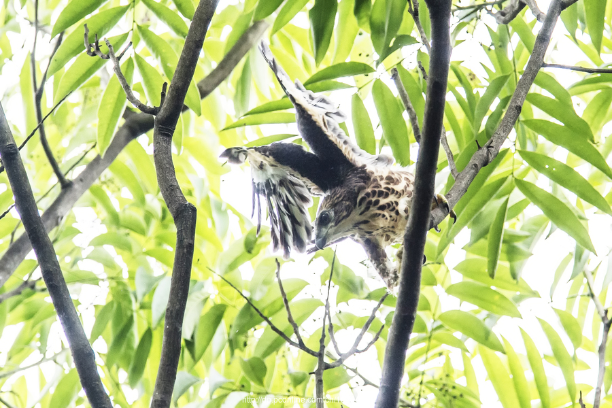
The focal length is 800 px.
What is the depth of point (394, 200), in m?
0.985
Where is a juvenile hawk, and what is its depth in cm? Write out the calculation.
Pixel: (330, 177)
Edge pixels: (261, 44), (398, 279)
Span in pixels = √((398 − 261)² + (279 − 44)²) = 272 px
Real span ≈ 33.3 cm
Distance = focal length × real span ÷ span in pixels = 800 × 33.3 ÷ 272 = 97.9 cm
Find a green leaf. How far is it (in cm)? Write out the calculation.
Pixel: (112, 108)
Edge pixels: (100, 154), (130, 58)
Span in pixels = √((130 − 100)² + (154 − 58)²) = 101 px
Real span ≈ 12.9 cm
Distance = focal length × real span ÷ span in pixels = 800 × 12.9 ÷ 101 = 102.2 cm
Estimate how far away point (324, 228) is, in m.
0.958
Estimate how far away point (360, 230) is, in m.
1.001
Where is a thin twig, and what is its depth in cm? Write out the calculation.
Pixel: (267, 319)
Edge pixels: (207, 268), (316, 356)
Span in pixels = √((316 − 207)² + (356 − 268)²) = 140 px
Real span ≈ 14.2 cm
Distance = focal length × real span ÷ span in pixels = 800 × 14.2 ÷ 140 = 81.1 cm
